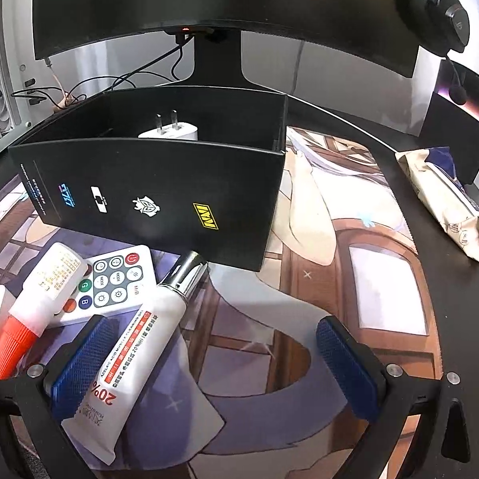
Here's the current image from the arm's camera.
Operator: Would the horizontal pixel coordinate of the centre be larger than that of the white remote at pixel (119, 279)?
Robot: yes
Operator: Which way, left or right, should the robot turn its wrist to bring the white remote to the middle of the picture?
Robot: left
